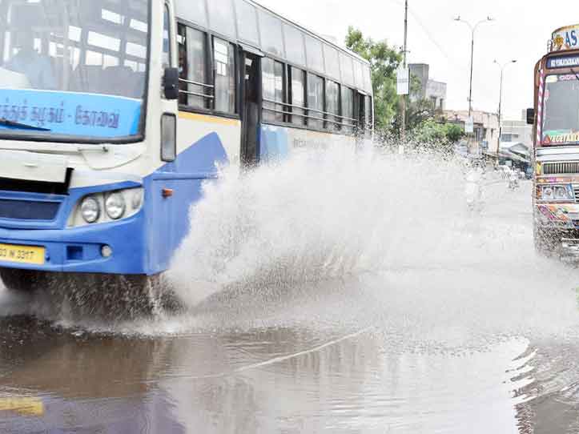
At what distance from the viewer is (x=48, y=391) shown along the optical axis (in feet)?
18.1

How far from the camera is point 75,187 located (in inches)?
272

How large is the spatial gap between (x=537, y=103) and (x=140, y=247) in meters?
8.90

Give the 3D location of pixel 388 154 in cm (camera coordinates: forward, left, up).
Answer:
(1523, -175, 110)

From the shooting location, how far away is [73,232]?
22.6 ft

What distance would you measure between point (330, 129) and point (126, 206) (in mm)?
6368

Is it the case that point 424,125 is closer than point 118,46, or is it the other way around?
point 118,46

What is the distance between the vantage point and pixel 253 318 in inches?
328

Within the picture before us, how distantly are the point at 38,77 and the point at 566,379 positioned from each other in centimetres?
479

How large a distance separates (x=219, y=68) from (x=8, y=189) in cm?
266

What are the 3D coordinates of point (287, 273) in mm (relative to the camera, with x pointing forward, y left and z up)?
(10399, 19, -680)

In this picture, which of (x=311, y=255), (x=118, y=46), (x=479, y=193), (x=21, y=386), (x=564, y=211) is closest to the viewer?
(x=21, y=386)

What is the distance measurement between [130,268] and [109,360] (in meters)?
0.90

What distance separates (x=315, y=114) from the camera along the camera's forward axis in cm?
1212

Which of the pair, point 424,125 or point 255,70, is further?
point 424,125

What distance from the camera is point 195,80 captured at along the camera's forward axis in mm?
8119

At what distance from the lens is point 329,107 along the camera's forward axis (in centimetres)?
1296

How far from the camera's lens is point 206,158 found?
8.30 m

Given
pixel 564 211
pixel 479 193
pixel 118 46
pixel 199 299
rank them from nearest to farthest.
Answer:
1. pixel 118 46
2. pixel 199 299
3. pixel 564 211
4. pixel 479 193

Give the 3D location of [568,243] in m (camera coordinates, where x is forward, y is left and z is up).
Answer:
(14.94, -4.83, -0.46)

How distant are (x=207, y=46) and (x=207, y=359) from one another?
3.31m

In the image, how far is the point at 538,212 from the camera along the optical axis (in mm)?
13530

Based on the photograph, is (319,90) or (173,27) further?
(319,90)
